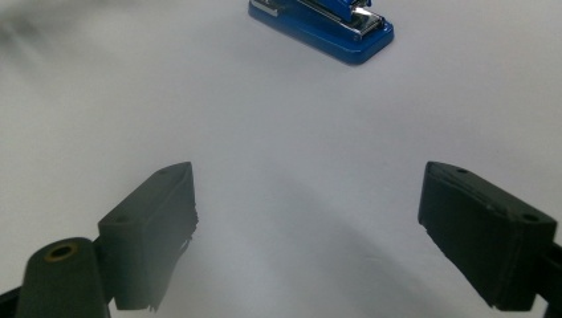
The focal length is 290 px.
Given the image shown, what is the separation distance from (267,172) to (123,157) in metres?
0.10

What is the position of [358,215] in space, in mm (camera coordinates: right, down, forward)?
(40, 29, 149)

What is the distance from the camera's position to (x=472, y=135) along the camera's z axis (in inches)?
6.54

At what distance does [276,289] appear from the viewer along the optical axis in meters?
0.13

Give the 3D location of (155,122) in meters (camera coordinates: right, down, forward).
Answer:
(-0.090, -0.026, 0.207)

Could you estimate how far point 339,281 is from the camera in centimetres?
13.2

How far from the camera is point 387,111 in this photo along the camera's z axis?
18.4cm

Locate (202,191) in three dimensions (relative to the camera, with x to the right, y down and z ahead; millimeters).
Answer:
(-46, 19, 170)

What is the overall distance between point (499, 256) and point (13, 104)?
0.33 metres

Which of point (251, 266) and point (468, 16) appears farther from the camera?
point (468, 16)

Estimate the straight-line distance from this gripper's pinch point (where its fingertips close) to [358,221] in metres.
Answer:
0.05

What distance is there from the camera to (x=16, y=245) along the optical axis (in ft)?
0.55

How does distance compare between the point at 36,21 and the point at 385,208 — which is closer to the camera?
the point at 385,208

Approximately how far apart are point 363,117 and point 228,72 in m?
0.11

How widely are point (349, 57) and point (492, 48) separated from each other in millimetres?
102

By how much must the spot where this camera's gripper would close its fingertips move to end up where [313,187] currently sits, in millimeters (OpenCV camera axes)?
(10, 10, 49)

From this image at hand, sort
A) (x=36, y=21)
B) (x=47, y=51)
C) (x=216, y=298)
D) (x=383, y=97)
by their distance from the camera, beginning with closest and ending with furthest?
(x=216, y=298) → (x=383, y=97) → (x=47, y=51) → (x=36, y=21)

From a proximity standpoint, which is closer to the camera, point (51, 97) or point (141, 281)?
point (141, 281)

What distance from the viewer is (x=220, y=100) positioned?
21.1cm

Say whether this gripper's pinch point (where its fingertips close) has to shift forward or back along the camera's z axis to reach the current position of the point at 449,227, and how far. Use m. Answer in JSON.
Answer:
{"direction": "back", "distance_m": 0.031}

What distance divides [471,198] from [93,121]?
241 mm

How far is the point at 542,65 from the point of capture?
0.19 meters

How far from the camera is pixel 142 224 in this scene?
63mm

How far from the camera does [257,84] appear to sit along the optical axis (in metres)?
0.21

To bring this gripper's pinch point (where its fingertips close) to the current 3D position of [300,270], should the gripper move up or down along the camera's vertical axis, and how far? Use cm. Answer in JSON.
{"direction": "down", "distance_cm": 4.7}

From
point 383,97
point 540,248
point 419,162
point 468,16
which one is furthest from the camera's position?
point 468,16
